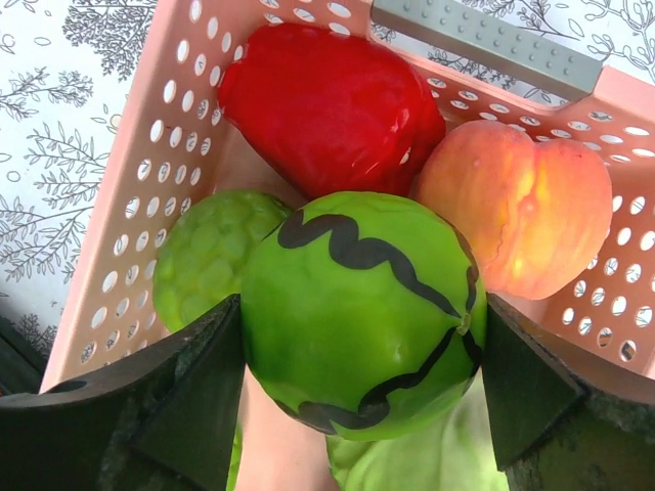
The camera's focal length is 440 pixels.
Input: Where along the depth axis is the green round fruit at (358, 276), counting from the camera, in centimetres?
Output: 10.5
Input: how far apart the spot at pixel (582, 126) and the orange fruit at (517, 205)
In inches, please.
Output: 2.0
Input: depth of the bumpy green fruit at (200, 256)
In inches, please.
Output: 6.6
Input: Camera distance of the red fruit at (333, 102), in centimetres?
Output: 16.0
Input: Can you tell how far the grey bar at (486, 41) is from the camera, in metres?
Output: 0.142
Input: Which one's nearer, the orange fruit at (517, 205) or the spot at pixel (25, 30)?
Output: orange fruit at (517, 205)
